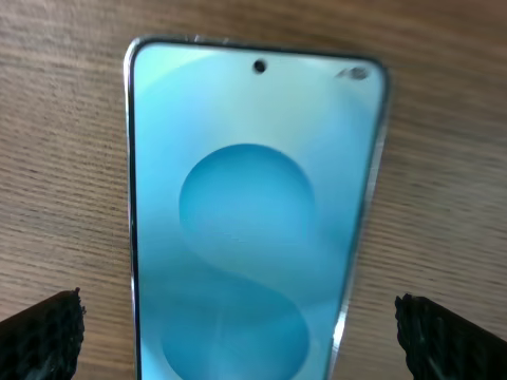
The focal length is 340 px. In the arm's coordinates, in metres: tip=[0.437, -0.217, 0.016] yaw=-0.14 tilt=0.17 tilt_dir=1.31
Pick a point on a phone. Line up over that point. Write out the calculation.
Phone: pixel (252, 201)
Spot straight below the gripper: (243, 283)
Error right in the picture: about 0.003 m
Error up in the picture: about 0.028 m
Picture right, in the arm's axes = (cos(yaw), sin(yaw)) = (cos(-0.14), sin(-0.14)) = (0.990, -0.140)
Picture up, in the arm's axes = (-sin(yaw), cos(yaw)) = (0.140, 0.990)
Move = error right * picture right + error up * picture up = 0.003 * (0.990, -0.140) + 0.028 * (0.140, 0.990) = (0.007, 0.027) m
Target = tip + move = (0.437, -0.217) + (0.007, 0.027) = (0.444, -0.190) m
Length of the move = sqrt(0.007^2 + 0.027^2) = 0.028 m
Lined up before moving (within 0.02 m)? 0.028 >= 0.02, so no
